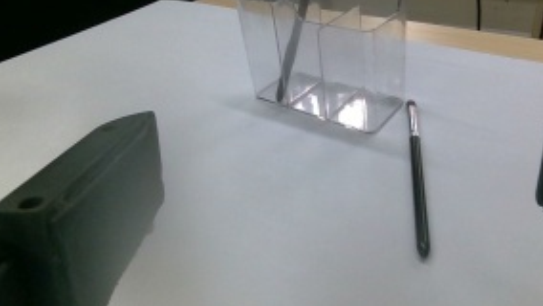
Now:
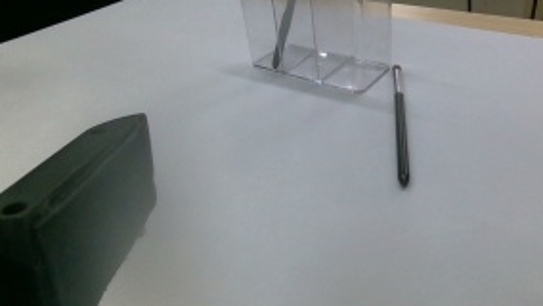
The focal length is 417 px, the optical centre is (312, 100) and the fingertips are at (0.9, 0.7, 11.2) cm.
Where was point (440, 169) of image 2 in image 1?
[463, 234]
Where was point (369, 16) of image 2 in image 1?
[382, 50]
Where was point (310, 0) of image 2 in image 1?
[317, 31]
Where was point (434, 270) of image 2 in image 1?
out of view
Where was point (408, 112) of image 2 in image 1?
[424, 159]
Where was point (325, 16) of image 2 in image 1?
[334, 47]
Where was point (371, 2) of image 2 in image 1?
[384, 36]
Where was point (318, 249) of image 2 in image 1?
out of view
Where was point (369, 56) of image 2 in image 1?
[381, 88]
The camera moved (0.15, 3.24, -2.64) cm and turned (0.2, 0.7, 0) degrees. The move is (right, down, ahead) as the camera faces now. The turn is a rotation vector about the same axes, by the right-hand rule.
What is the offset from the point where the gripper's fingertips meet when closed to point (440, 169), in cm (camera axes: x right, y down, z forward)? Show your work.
In image 1: (463, 234)
Lens distortion: small
Without the rotation = (463, 234) rotated by (-0.2, -0.7, 0) degrees = (457, 235)
Disparity in y = 235 − 169 = 66 px
Pixels from centre = 235 − 100 = 135 px
Depth = (focal length × move down − pixels from centre × move ahead) / disparity = (417 × 3.24 − 135 × (-2.64)) / 66 = (1351.08 − (-356.4)) / 66 = 1707.48 / 66 = 25.9 cm
Right of the camera = (x − centre x) × depth / focal length = (440 − 312) × 25.9 / 417 = 8.0 cm
Down from the camera = (y − centre y) × depth / focal length = (169 − 100) × 25.9 / 417 = 4.3 cm
Offset = (right, down, depth) − fingertips = (8.0, 4.3, 25.9) − (0.9, 0.7, 11.2) = (7.1, 3.6, 14.7) cm
Between the fingers? no
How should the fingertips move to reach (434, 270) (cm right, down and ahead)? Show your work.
In image 1: out of view, so can't triangulate
Depth ≈ 20.0 cm
Right of the camera = (x − centre x) × depth / focal length = (434 − 312) × 20.0 / 417 = 5.9 cm
Down from the camera = (y − centre y) × depth / focal length = (270 − 100) × 20.0 / 417 = 8.2 cm
Offset = (right, down, depth) − fingertips = (5.9, 8.2, 20.0) − (0.9, 0.7, 11.2) = (5.0, 7.5, 8.8) cm
Between the fingers? no
